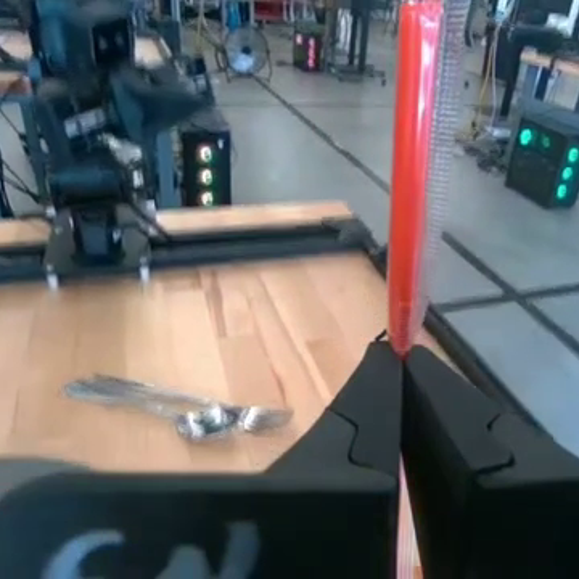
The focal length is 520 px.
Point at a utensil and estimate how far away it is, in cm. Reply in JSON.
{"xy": [216, 418], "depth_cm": 48.3}
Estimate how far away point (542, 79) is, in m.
3.714
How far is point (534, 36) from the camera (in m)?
3.705
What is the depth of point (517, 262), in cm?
291.3
